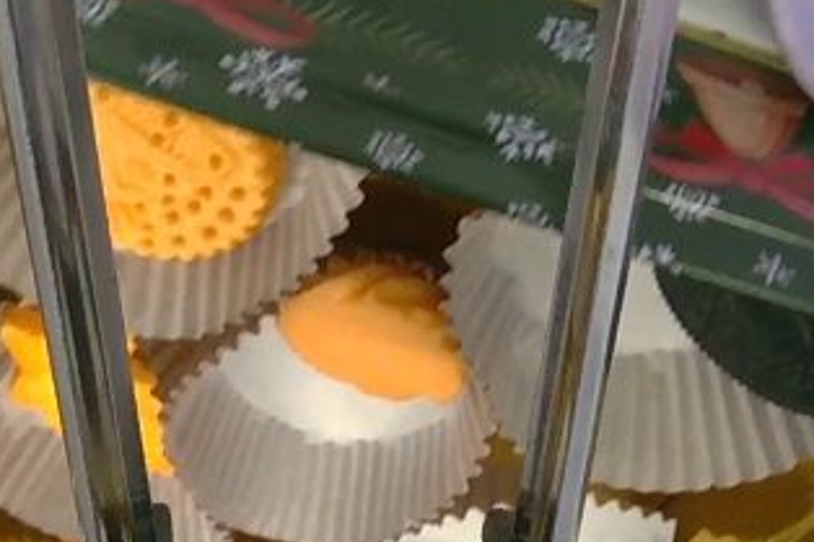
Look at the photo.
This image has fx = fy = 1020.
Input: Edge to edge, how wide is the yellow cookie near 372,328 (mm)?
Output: 33
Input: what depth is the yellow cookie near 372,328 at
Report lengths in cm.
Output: 19.0
